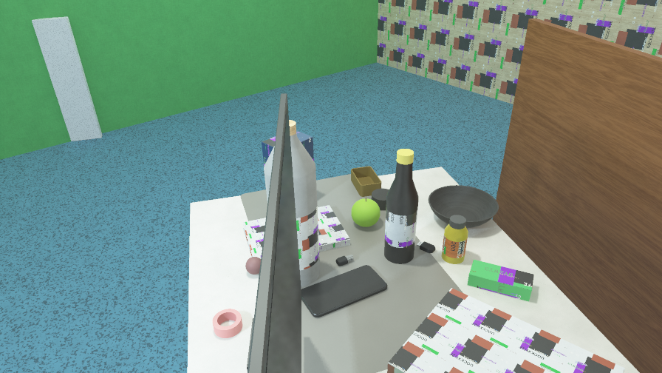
Distance to the tray at [365, 178] exceeds distance to the phone at [342, 291] by how much, in cm?

36.5 cm

how far apart the bowl at [463, 204] and the phone at [342, 291]
Measure in cm.

40.3 cm

camera to the plug at [344, 260] distance pls
Measure in cm.

93.3 cm

